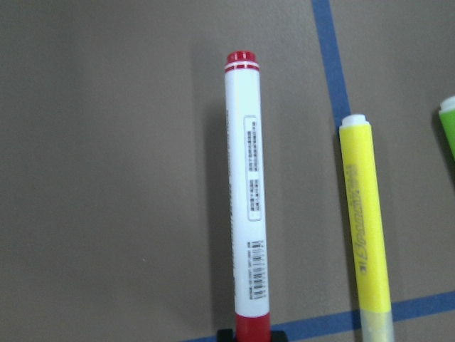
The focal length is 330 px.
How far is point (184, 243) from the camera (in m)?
0.179
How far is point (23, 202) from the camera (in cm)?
17.5
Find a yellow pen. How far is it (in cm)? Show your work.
Pixel: (356, 138)
Edge pixels: (351, 230), (382, 226)
Span in the image = √((382 - 351)² + (230 - 226)²) = 31 px
Physical span ≈ 1.6 cm
Distance = focal length · physical span / span in the image = 330 · 1.6 / 31 = 17.0 cm
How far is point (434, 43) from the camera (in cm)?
19.6
